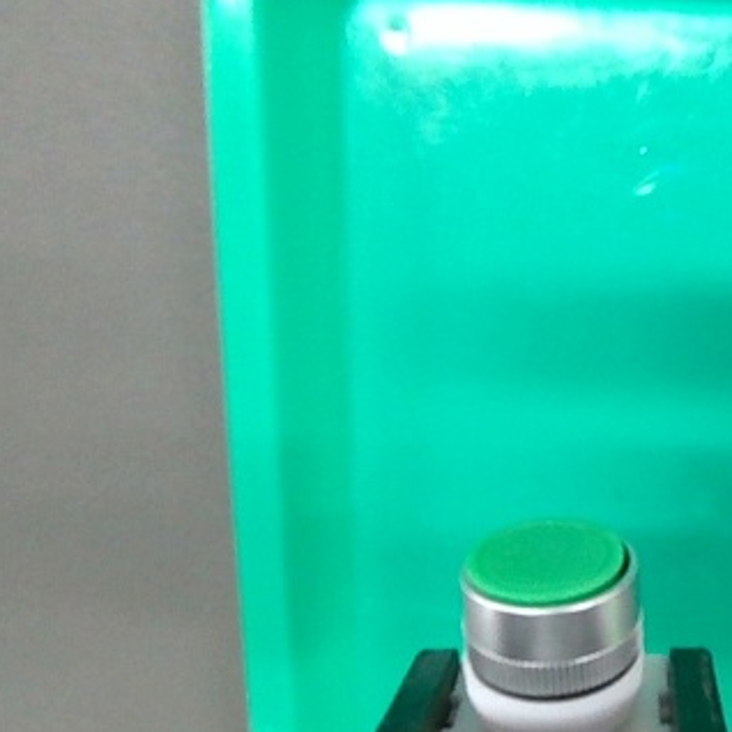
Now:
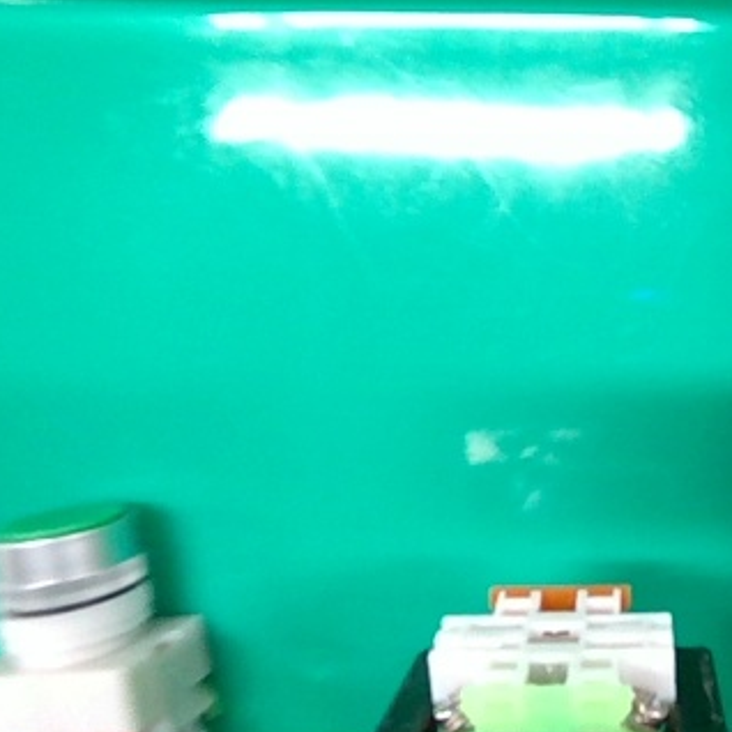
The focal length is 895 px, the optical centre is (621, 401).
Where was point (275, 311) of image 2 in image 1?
[697, 238]
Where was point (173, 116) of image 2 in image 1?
[633, 83]
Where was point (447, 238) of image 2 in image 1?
out of view
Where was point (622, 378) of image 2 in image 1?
out of view
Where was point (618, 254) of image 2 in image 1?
out of view
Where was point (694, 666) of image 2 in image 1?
on the gripper
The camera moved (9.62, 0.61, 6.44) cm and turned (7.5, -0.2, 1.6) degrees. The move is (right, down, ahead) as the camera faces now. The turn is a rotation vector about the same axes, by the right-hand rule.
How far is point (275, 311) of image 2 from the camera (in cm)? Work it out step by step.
Match in image 1: (697, 238)
Lens distortion: small
With the camera's turn undone = (697, 238) rotated by (-7.5, 0.2, -1.6) degrees = (696, 355)
Disparity in x = 696 − 275 = 421 px
Pixels from centre = 696 − 621 = 75 px
Depth = (focal length × move right − pixels from centre × move ahead) / disparity = (895 × 9.62 − 75 × 6.44) / 421 = (8609.9 − 483) / 421 = 8126.9 / 421 = 19.3 cm
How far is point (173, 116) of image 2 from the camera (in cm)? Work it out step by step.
Match in image 1: (633, 83)
Lens distortion: small
With the camera's turn undone = (633, 83) rotated by (-7.5, 0.2, -1.6) degrees = (629, 210)
Disparity in x = 629 − 173 = 456 px
Pixels from centre = 629 − 621 = 8 px
Depth = (focal length × move right − pixels from centre × move ahead) / disparity = (895 × 9.62 − 8 × 6.44) / 456 = (8609.9 − 51.52) / 456 = 8558.38 / 456 = 18.8 cm
